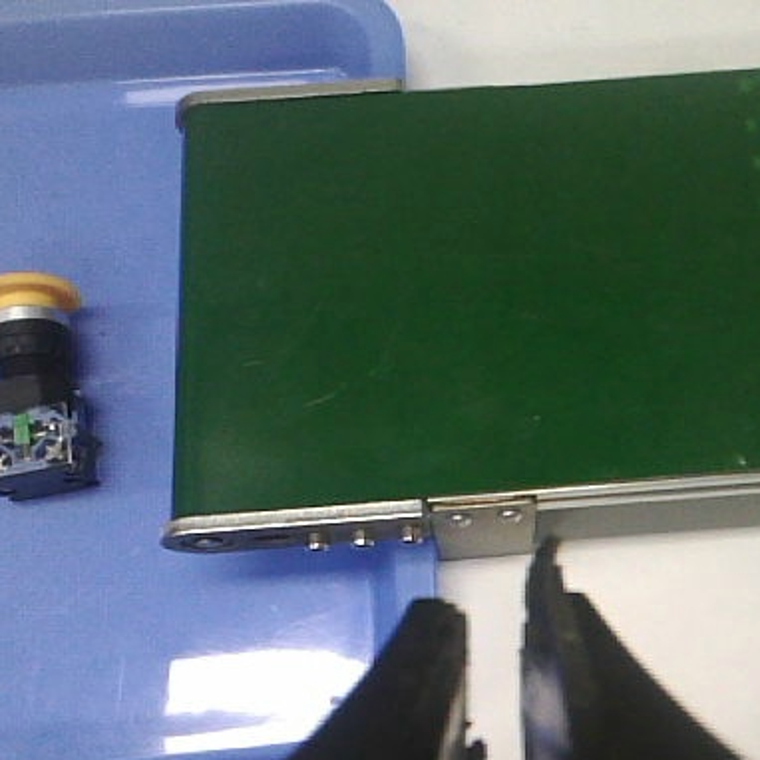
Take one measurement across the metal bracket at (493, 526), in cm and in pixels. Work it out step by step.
True size ≈ 3.4 cm
Opposite edges: (431, 529), (536, 525)
Apparent size = √((536 − 431)² + (529 − 525)²) = 105 px
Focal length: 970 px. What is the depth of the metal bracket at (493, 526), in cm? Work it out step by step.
Distance from the camera = focal length × true size ÷ apparent size = 970 × 3.4 ÷ 105 = 31.4 cm
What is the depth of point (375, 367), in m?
0.309
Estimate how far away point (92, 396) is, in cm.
37.5
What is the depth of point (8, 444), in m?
0.340
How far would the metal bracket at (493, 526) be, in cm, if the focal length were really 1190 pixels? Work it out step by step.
Distance from the camera = focal length × true size ÷ apparent size = 1190 × 3.4 ÷ 105 = 38.5 cm
